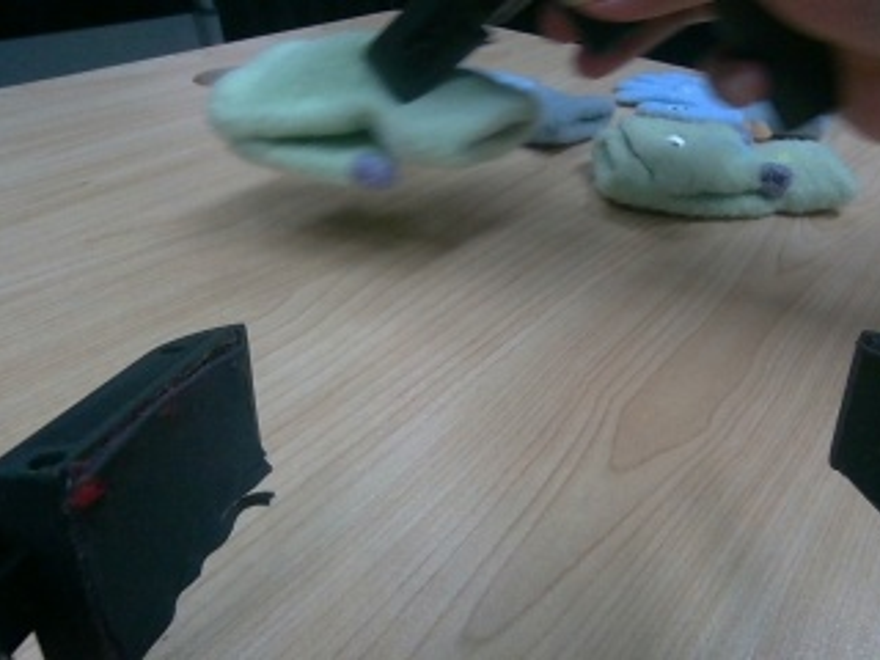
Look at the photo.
The fuzzy pale green mitten seen at (680, 169) — real length? Tell me briefly. Answer: 11.9 cm.
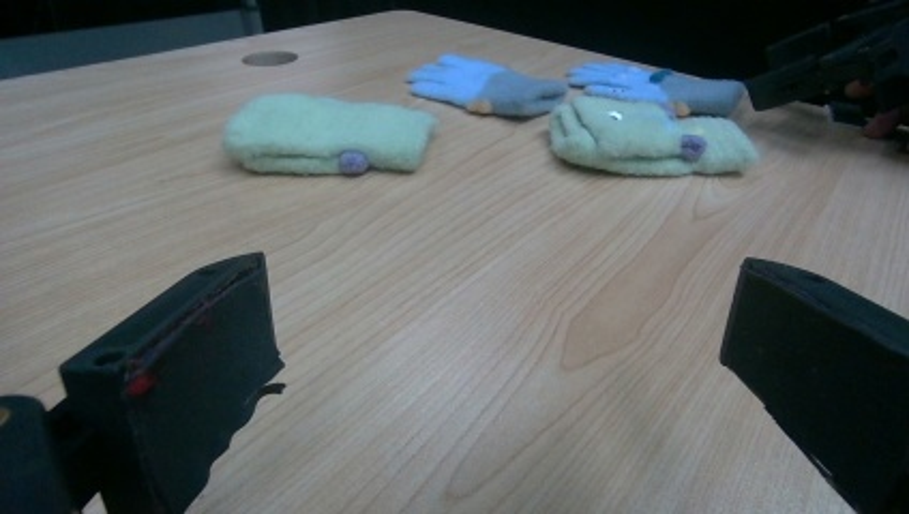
The pale green fleece mitten seen at (616, 135) — real length? Tell me briefly. Answer: 12.1 cm.
